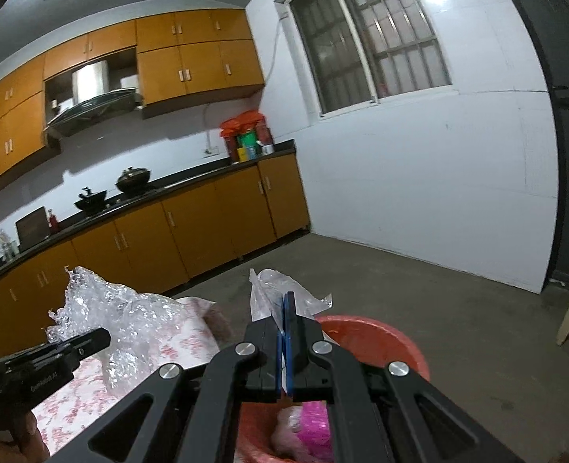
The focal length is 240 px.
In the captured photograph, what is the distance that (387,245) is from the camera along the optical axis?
1547 mm

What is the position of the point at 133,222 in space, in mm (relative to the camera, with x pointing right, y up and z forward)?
(-1041, 68, 1449)

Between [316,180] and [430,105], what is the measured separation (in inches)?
44.23

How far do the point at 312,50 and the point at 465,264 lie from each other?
6.245ft

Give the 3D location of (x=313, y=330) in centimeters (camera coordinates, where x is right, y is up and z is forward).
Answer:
(1.2, -4.0, 9.2)

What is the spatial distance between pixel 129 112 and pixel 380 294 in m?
2.450

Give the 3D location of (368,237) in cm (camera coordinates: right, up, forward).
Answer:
(60.1, -4.0, 168.3)

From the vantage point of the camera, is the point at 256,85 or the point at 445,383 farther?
the point at 256,85

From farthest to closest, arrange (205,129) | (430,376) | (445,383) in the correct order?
(205,129), (430,376), (445,383)

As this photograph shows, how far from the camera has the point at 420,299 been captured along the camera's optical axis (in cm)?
102.3

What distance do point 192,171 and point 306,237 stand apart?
1.217 m

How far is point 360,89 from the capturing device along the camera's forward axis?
147.1 centimetres

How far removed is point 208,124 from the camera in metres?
2.138

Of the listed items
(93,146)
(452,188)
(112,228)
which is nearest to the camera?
(452,188)

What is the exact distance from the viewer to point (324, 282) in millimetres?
1433

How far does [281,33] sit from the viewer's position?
1531 mm

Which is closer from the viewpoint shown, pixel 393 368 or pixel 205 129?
pixel 393 368

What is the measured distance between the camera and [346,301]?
119.3 centimetres

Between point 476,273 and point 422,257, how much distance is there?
37.8 cm

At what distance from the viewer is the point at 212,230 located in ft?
5.808

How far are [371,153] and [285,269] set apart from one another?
96.5 centimetres

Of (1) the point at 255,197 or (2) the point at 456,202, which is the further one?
(1) the point at 255,197

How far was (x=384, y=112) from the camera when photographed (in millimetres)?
1193
